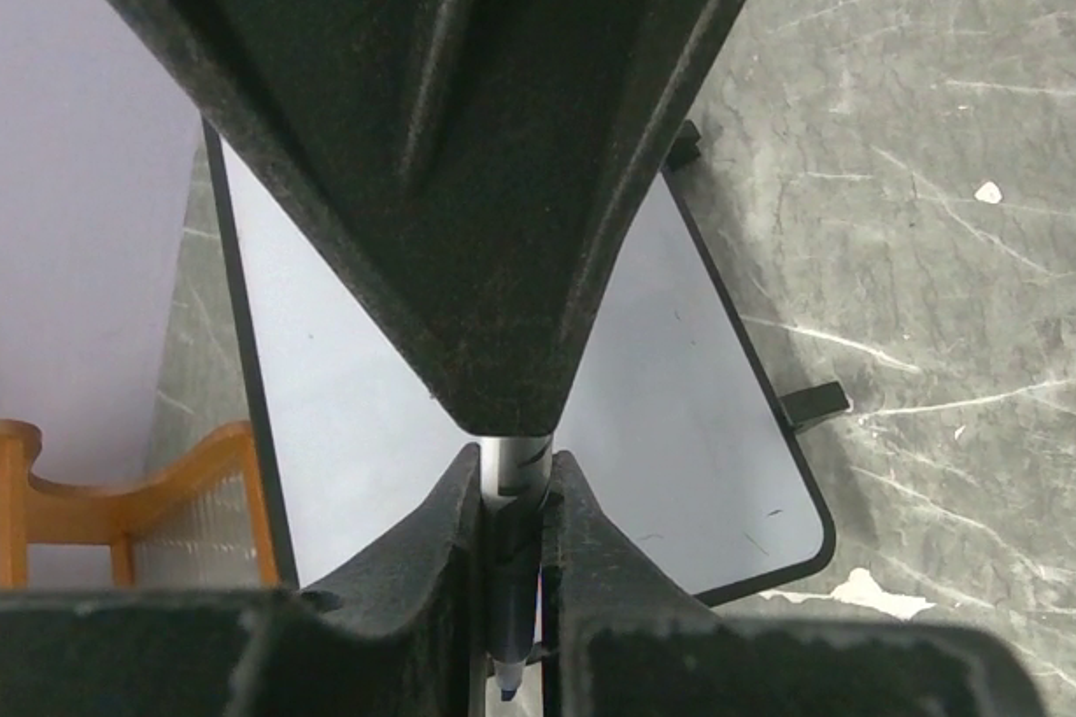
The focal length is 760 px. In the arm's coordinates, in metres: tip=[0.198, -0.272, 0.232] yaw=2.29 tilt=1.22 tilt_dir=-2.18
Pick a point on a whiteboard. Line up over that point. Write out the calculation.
Whiteboard: at (670, 428)
Where the gripper would land: (801, 524)
Error right in the picture: about -0.040 m
Error up in the picture: about 0.038 m
Picture right, in the arm's axes = (cos(yaw), sin(yaw)) = (cos(2.29), sin(2.29)) = (-0.659, 0.752)
Picture up, in the arm's axes = (-sin(yaw), cos(yaw)) = (-0.752, -0.659)
Move = error right * picture right + error up * picture up = -0.040 * (-0.659, 0.752) + 0.038 * (-0.752, -0.659) = (-0.002, -0.055) m
Goal = tip + move = (0.198, -0.272) + (-0.002, -0.055) = (0.196, -0.327) m
Length of the move = sqrt((-0.002)^2 + (-0.055)^2) = 0.055 m
Lined up already (within 0.02 m)? 0.055 >= 0.02, so no
